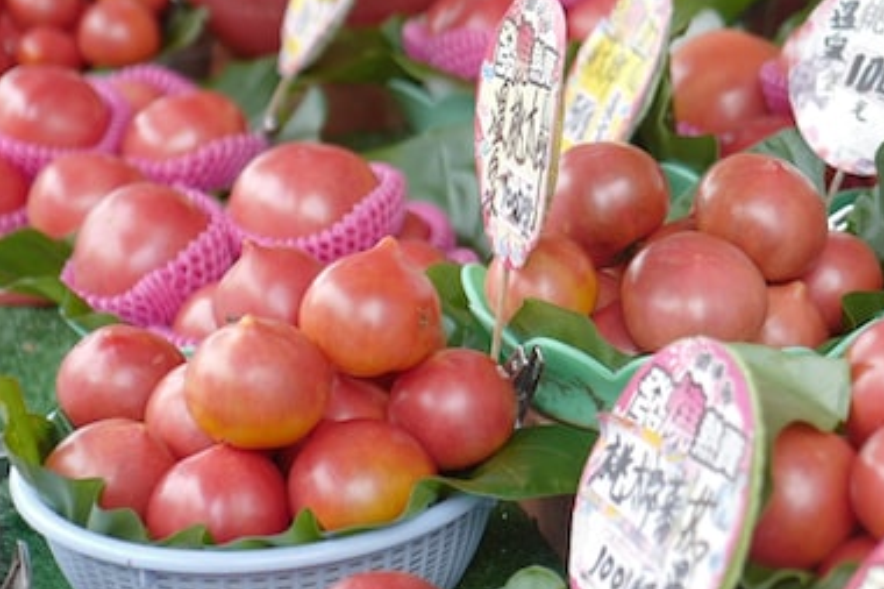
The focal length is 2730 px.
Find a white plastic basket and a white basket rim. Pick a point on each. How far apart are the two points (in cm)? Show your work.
White plastic basket: at (243, 578), depth ≈ 111.4 cm
White basket rim: at (219, 552), depth ≈ 110.5 cm
Offset across the image ≈ 1.5 cm
Depth offset = 111.4 − 110.5 = 0.9 cm
Straight-line distance = √(offset across the image² + depth offset²) = √(1.5² + 0.9²) = 1.7 cm
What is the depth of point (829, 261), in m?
1.224
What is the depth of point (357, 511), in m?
1.128
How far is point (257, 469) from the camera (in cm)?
113.7
